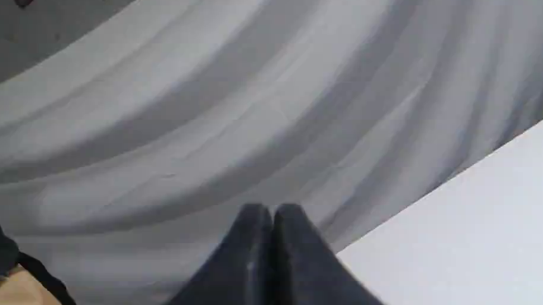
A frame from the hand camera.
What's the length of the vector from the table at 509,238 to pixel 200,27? 80.0cm.
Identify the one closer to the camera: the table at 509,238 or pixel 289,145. The table at 509,238.
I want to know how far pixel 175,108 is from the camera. 120.5cm.
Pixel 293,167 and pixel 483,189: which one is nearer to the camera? Pixel 483,189.
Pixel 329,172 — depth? 131.0cm.
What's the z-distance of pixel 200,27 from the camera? 114.4cm.
